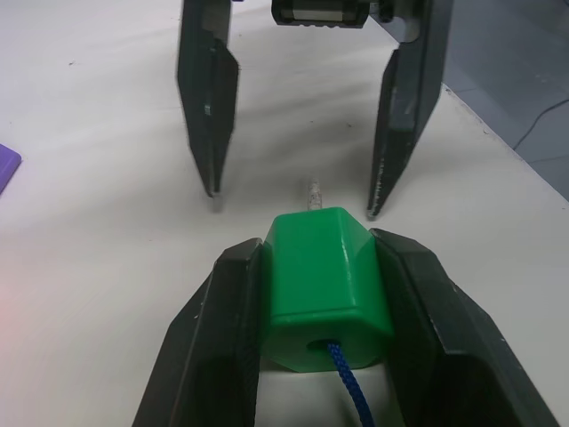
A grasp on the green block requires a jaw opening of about 27 millimeters.
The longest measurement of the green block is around 39 millimeters.
